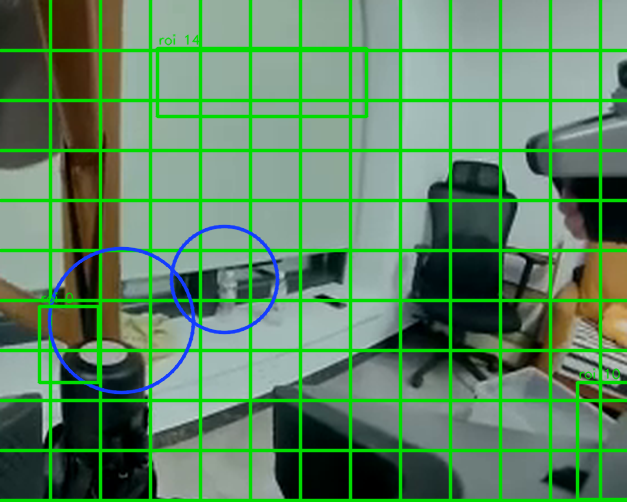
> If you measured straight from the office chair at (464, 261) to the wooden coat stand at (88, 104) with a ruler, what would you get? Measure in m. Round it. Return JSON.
{"answer_m": 2.2}
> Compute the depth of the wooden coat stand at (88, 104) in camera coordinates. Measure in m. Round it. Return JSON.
{"answer_m": 0.1}
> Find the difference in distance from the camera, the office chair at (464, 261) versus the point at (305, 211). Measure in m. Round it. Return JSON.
{"answer_m": 0.5}
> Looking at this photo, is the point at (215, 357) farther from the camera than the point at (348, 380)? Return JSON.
{"answer": false}
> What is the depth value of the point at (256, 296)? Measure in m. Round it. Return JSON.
{"answer_m": 1.6}
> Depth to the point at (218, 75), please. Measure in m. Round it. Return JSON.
{"answer_m": 1.1}
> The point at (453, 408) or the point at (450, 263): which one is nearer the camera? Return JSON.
{"answer": "point at (453, 408)"}
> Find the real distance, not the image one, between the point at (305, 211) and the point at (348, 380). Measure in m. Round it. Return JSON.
{"answer_m": 0.9}
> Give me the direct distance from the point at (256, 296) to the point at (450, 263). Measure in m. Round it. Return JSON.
{"answer_m": 1.1}
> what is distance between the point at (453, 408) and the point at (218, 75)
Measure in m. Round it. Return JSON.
{"answer_m": 1.8}
